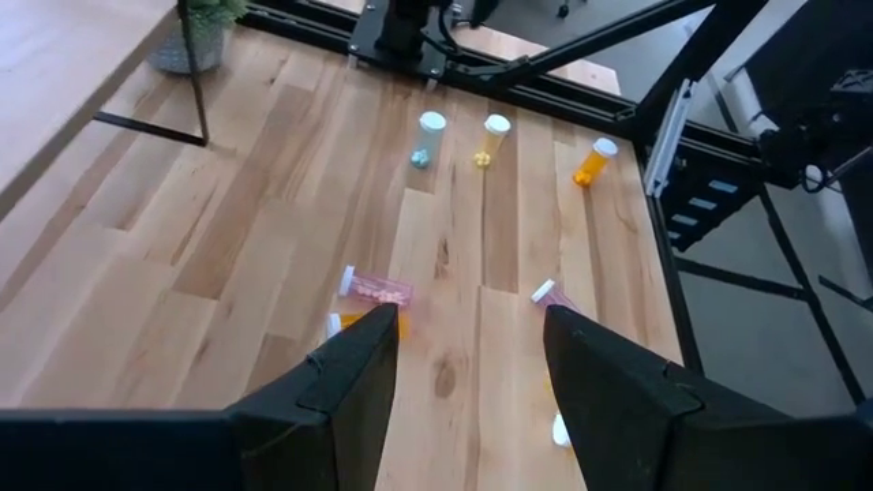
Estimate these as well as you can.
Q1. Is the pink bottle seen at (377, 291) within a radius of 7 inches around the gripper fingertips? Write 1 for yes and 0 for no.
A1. 0

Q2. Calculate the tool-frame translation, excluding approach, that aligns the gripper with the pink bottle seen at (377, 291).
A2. 2.7 inches left and 4.7 inches down

